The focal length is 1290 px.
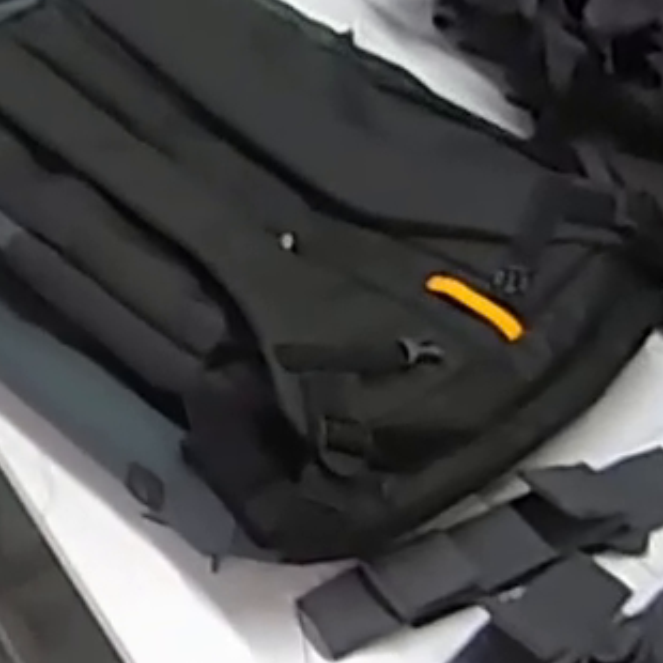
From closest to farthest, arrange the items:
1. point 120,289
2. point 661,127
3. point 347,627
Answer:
point 347,627
point 120,289
point 661,127

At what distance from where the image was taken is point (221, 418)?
65.9 cm

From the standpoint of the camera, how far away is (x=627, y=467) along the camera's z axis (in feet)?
2.489

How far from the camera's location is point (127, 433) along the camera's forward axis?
0.715 m

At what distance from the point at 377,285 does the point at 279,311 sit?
3.22 inches

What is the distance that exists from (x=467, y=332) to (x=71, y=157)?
0.264 m

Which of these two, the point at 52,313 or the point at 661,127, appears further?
the point at 661,127

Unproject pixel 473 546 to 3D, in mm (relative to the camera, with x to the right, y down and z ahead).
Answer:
(78, 118, 715)

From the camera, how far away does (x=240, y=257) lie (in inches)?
29.76

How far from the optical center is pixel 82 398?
2.422 ft

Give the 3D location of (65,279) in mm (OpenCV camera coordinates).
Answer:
(-157, -32, 761)

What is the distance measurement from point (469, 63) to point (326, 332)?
0.437 m

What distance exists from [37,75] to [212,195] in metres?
0.155

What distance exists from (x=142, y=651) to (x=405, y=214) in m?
0.333

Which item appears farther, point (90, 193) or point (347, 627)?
point (90, 193)

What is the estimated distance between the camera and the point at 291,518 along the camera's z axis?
24.67 inches

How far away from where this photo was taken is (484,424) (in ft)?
2.350

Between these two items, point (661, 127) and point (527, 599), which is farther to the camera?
point (661, 127)

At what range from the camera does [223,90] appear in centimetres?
92.6

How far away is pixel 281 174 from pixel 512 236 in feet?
0.534

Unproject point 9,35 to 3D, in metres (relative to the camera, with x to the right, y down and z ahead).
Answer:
(-0.220, -0.202, 0.895)

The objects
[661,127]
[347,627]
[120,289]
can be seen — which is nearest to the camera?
[347,627]

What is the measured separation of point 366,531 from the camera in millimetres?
635
